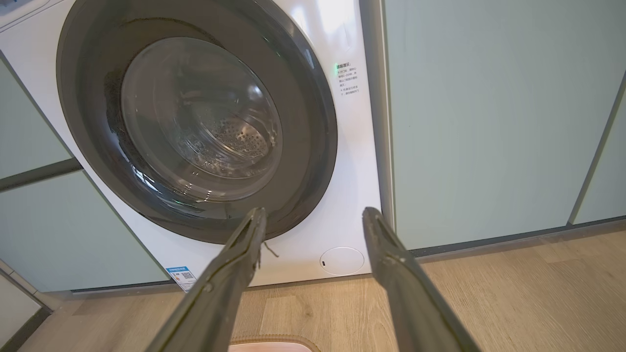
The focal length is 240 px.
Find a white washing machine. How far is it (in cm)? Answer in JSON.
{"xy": [201, 94], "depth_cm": 42.3}
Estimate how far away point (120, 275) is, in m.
0.695
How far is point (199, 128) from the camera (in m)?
0.461
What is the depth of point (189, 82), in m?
0.412
